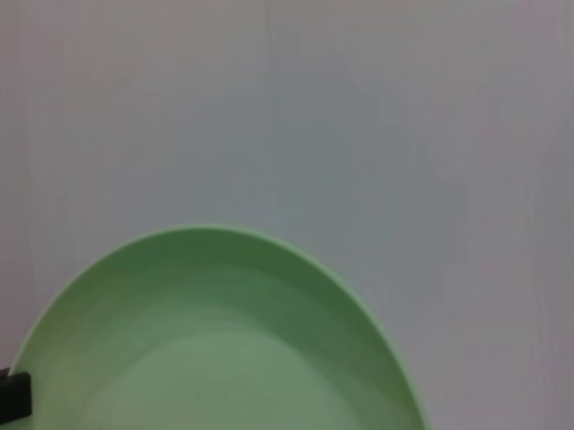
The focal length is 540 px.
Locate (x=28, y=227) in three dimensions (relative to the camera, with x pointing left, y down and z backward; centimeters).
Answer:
(18.2, 0.8, -37.7)

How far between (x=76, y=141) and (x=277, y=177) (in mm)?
141

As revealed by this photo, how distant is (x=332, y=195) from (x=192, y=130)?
0.10 m

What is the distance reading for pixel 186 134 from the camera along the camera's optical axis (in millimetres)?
360

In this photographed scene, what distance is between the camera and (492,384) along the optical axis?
0.33 m

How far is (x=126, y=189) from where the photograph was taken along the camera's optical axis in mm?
365

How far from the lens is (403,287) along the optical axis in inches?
13.32

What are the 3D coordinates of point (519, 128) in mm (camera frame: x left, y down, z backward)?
(-141, -55, -341)

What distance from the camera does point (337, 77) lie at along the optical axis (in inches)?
13.78

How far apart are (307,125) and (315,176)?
1.30 inches

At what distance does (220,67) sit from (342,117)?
3.44 inches

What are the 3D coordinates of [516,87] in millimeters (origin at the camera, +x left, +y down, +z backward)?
(-139, -81, -343)

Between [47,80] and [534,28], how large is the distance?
32.1 cm

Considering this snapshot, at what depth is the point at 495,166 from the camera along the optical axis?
1.116 ft

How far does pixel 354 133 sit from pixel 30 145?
8.77 inches

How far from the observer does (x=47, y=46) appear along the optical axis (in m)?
0.38

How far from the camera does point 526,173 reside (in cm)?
33.8

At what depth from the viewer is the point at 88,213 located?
0.37 m
